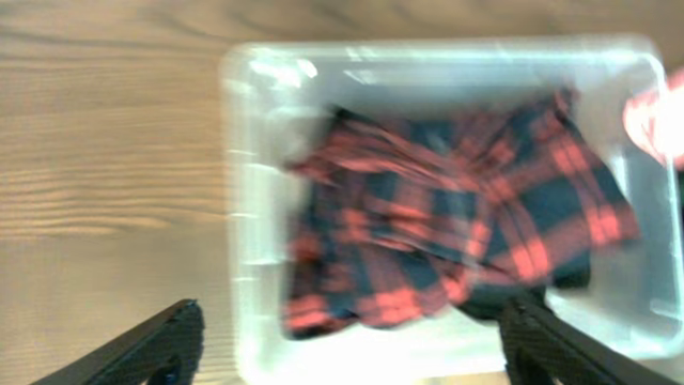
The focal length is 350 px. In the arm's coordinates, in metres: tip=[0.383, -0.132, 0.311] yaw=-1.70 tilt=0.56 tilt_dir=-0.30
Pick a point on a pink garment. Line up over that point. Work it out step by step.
Pink garment: at (652, 117)
Going straight down, the gripper lands at: (316, 250)
Offset right in the picture ~ 0.302 m
Offset up in the picture ~ 0.126 m
Picture right, in the arm's axes = (cos(yaw), sin(yaw)) = (cos(-1.70), sin(-1.70)) = (-0.129, -0.992)
Picture up, in the arm's axes = (-sin(yaw), cos(yaw)) = (0.992, -0.129)
Move = offset right * picture right + offset up * picture up = 0.302 * (-0.129, -0.992) + 0.126 * (0.992, -0.129) = (0.086, -0.316) m
Goal = tip + move = (0.383, -0.132) + (0.086, -0.316) = (0.469, -0.448) m
Length of the move = sqrt(0.086**2 + (-0.316)**2) = 0.327 m
Lined up already (within 0.02 m)? 0.327 >= 0.02, so no
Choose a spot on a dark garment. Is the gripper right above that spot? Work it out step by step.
Dark garment: at (466, 204)
Going straight down, the gripper lands at: (316, 250)
Offset right in the picture ~ 0.129 m
Offset up in the picture ~ 0.044 m
Picture right, in the arm's axes = (cos(yaw), sin(yaw)) = (cos(-1.70), sin(-1.70)) = (-0.129, -0.992)
Picture up, in the arm's axes = (-sin(yaw), cos(yaw)) = (0.992, -0.129)
Move = offset right * picture right + offset up * picture up = 0.129 * (-0.129, -0.992) + 0.044 * (0.992, -0.129) = (0.027, -0.134) m
Goal = tip + move = (0.383, -0.132) + (0.027, -0.134) = (0.410, -0.266) m
Length of the move = sqrt(0.027**2 + (-0.134)**2) = 0.137 m
Lined up (within 0.02 m)? 0.137 >= 0.02, so no
